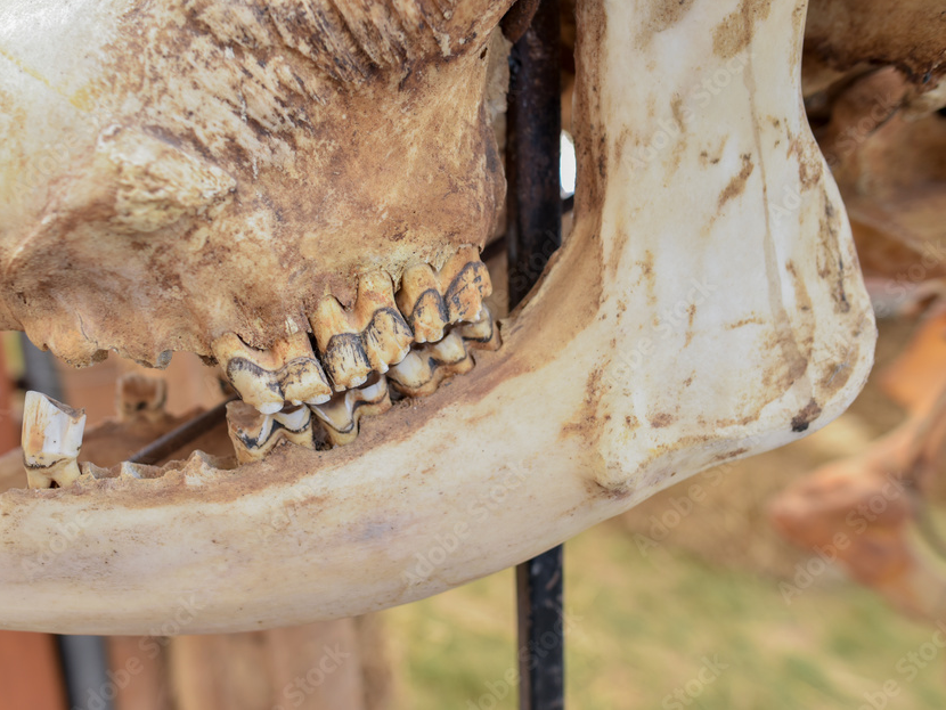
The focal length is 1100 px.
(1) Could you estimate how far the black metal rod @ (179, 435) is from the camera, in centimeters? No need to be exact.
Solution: It's about 40 cm away.
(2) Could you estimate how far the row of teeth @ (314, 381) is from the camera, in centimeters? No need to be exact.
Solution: It's about 33 cm away.
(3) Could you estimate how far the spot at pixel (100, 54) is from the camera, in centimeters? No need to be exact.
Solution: It's about 30 cm away.
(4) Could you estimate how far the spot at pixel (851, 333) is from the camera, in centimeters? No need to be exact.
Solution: It's about 36 cm away.
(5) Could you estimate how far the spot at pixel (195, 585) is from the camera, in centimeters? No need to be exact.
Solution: It's about 33 cm away.
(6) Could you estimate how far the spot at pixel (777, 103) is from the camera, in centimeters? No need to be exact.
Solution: It's about 34 cm away.
